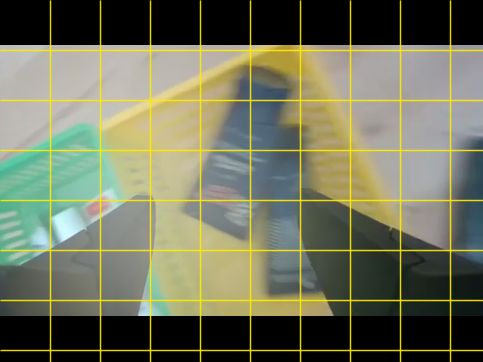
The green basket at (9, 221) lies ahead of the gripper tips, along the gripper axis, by 0.09 meters.
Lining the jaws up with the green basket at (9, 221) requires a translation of 0.14 meters to the left and 0.07 meters down.
